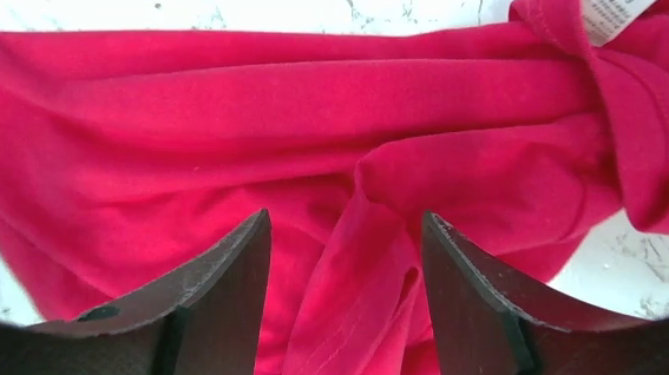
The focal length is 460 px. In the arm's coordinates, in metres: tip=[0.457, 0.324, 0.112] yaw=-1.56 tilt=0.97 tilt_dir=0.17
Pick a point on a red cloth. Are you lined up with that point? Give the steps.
Red cloth: at (131, 144)
Where the gripper would land if it went straight down: (372, 218)
Offset right in the picture ≈ -0.138 m
Offset up in the picture ≈ 0.038 m
Picture right, in the arm's axes = (cos(yaw), sin(yaw)) = (cos(-1.56), sin(-1.56)) = (0.011, -1.000)
Picture up, in the arm's axes = (-sin(yaw), cos(yaw)) = (1.000, 0.011)
Move = offset right × picture right + offset up × picture up = -0.138 × (0.011, -1.000) + 0.038 × (1.000, 0.011) = (0.036, 0.138) m
Target = tip + move = (0.457, 0.324) + (0.036, 0.138) = (0.493, 0.462) m
Distance to move = √(0.036² + 0.138²) = 0.143 m
Lined up (within 0.02 m)? 0.143 ≥ 0.02, so no
